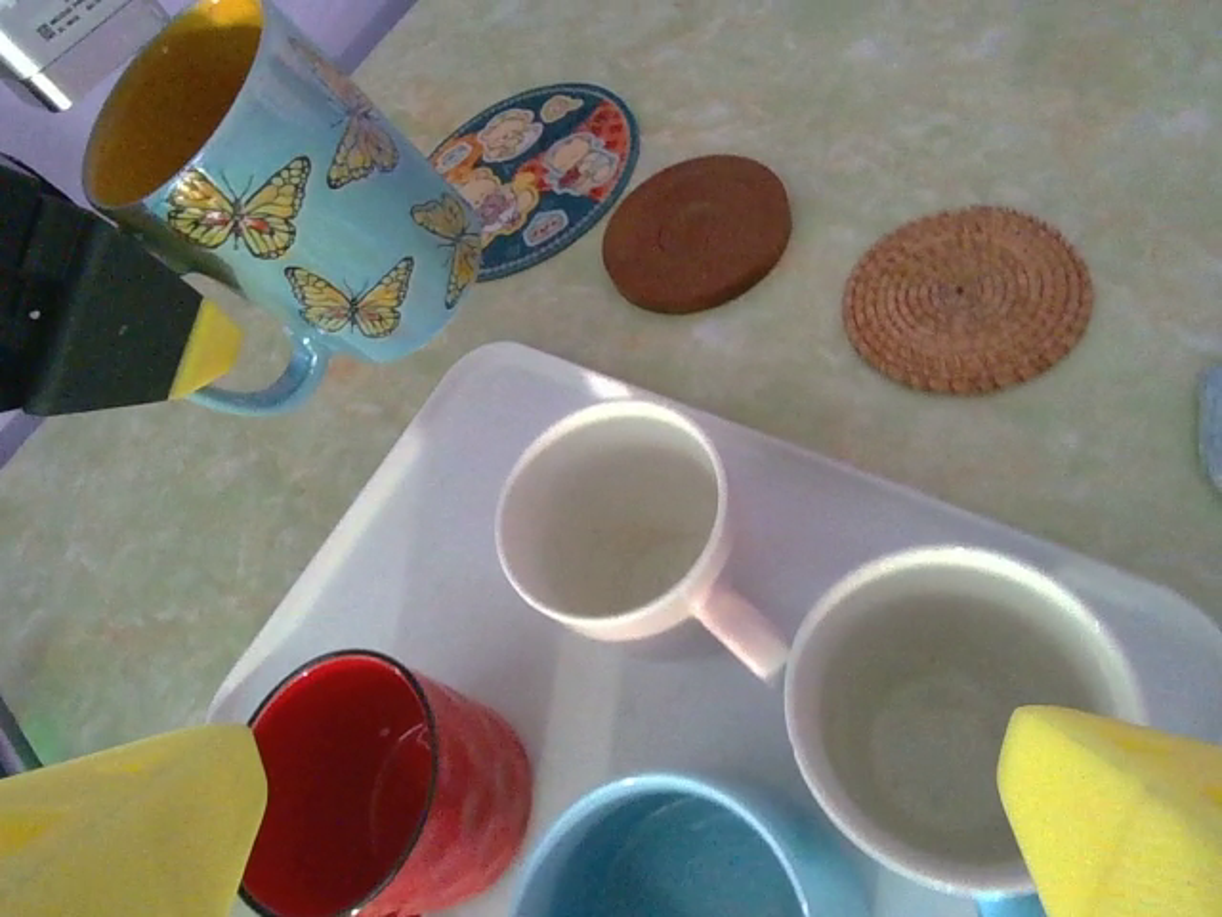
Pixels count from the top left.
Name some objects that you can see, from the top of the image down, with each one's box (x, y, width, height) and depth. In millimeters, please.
1. colorful patterned round coaster: [430, 84, 208, 197], 510 mm
2. brown round coaster: [603, 155, 189, 158], 421 mm
3. brown round coaster: [844, 206, 250, 188], 346 mm
4. white plastic tray: [210, 344, 1012, 573], 388 mm
5. white mug: [496, 399, 291, 281], 309 mm
6. white mug: [785, 546, 363, 367], 274 mm
7. red mug: [241, 650, 290, 267], 325 mm
8. light blue mug: [510, 774, 361, 143], 281 mm

